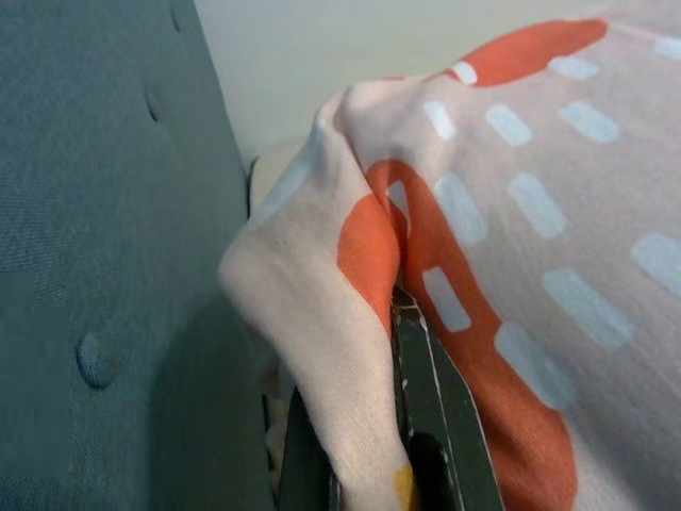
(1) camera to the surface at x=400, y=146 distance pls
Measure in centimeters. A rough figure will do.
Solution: 11 cm from the camera.
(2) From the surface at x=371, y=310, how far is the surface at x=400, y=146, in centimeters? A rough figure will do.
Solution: Roughly 5 cm.
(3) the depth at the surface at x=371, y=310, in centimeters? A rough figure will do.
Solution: Its depth is about 8 cm.
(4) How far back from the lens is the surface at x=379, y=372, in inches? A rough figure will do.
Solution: The depth is 3 in.
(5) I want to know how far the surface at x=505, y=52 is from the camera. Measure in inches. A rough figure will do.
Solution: About 5 in.
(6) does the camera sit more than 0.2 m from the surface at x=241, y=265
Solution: no
